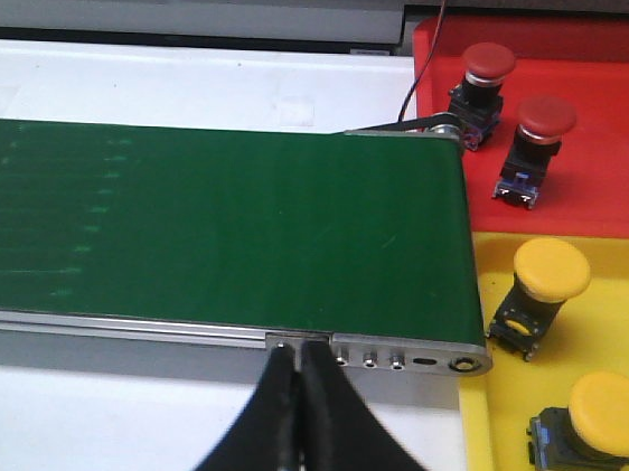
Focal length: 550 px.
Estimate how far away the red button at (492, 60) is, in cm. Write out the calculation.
True span ≈ 3.5 cm
Edges: (465, 60), (515, 60)
Apparent span = 515 − 465 = 50 px
Depth = focal length × true span / apparent span = 550 × 3.5 / 50 = 38.5 cm
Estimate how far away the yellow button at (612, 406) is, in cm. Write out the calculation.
True span ≈ 3.5 cm
Edges: (612, 373), (612, 454)
Apparent span = 454 − 373 = 81 px
Depth = focal length × true span / apparent span = 550 × 3.5 / 81 = 23.8 cm
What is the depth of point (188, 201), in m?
0.34
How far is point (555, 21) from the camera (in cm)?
49.2
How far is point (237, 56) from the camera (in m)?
0.55
